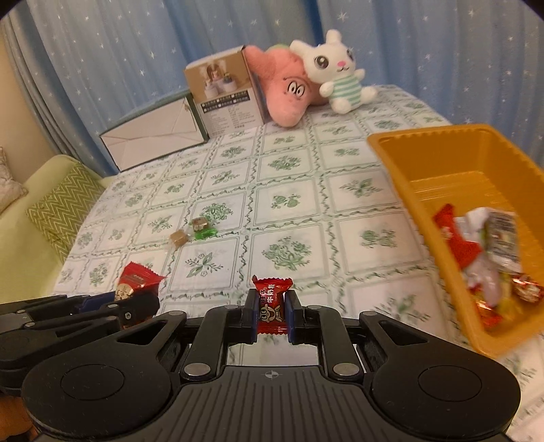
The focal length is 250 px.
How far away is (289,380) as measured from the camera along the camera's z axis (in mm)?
53

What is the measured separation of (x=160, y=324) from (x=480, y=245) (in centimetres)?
24.5

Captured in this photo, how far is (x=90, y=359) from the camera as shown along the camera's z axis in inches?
2.01

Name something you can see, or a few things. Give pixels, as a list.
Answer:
- orange tray (401, 163)

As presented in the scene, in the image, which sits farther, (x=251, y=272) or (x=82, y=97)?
(x=82, y=97)

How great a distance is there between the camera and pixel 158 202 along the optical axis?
42.2 cm

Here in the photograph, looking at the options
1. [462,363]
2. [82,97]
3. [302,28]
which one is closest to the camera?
[462,363]

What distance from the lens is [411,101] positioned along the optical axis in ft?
1.54

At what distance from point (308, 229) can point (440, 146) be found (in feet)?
0.71

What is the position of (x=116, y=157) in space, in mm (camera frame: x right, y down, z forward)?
(-408, -207, 565)

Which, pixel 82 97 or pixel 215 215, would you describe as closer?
pixel 215 215

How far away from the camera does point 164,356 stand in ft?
0.21

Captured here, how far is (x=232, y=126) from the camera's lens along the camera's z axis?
543 mm

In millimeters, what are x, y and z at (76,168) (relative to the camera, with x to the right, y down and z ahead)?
(-1012, -348, 1012)

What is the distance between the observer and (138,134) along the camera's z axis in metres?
0.53

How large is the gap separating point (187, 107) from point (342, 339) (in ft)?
1.82

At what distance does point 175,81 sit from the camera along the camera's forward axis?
2.483 feet

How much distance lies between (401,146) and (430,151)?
0.151 feet
